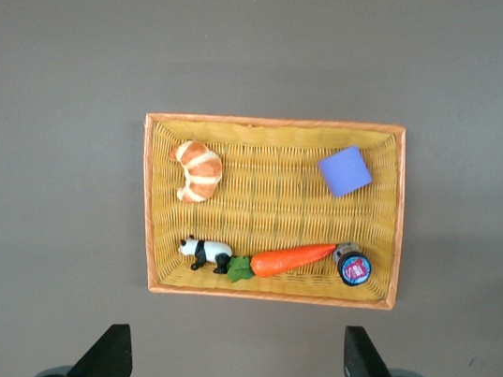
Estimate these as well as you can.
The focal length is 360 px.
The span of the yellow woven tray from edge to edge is 11.0 inches.
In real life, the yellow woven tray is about 15.6 inches long.
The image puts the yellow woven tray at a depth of 24.3 inches.
